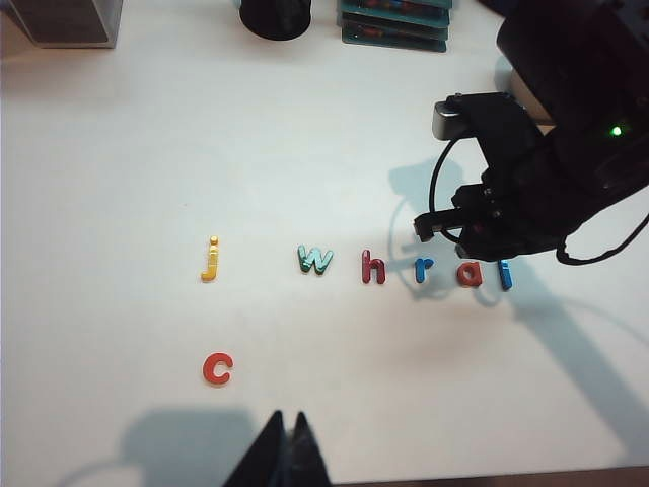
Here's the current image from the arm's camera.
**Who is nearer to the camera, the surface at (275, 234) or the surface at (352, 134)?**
surface at (275, 234)

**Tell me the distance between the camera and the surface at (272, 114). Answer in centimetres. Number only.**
49.4

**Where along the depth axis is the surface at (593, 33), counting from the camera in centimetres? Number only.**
22.5

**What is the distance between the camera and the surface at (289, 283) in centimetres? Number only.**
41.1

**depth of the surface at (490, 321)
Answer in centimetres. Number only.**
42.1

